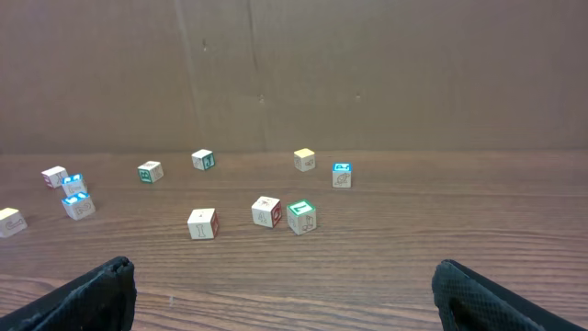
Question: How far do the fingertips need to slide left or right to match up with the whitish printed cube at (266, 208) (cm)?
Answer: In the left-right direction, the whitish printed cube at (266, 208) is displaced from the claw by 3 cm left.

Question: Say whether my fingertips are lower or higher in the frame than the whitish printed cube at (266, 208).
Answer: The fingertips are lower in the frame.

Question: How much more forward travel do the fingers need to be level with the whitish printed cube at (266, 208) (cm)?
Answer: Looking down the gripper's axis, the fingertips are behind the whitish printed cube at (266, 208) by 27 cm.

